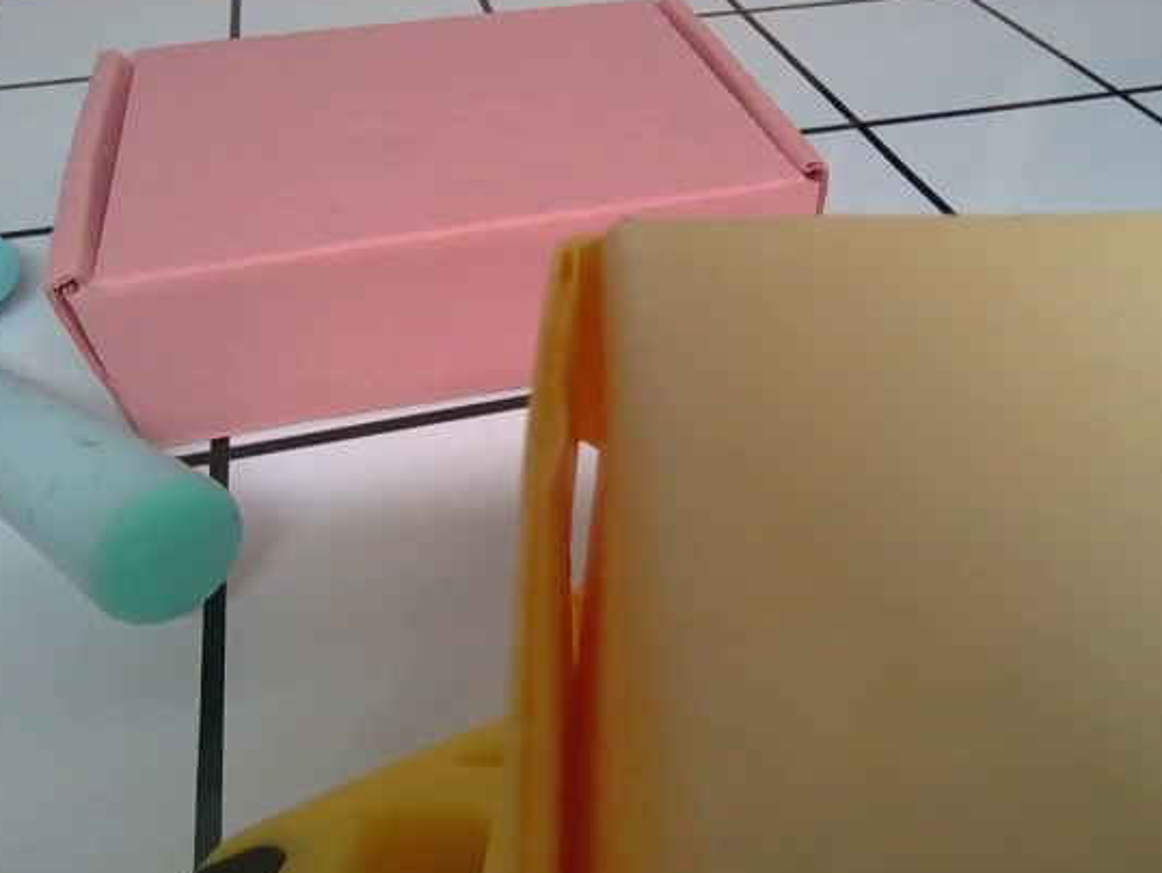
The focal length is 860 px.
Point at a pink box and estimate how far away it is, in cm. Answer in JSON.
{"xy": [309, 223], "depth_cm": 16.5}
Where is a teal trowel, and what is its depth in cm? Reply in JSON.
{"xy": [143, 530], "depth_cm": 12.8}
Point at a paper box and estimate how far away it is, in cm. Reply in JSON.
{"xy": [897, 675], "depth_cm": 5.6}
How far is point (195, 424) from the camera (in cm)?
17.8
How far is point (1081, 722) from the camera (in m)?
0.053
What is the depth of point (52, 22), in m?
0.337
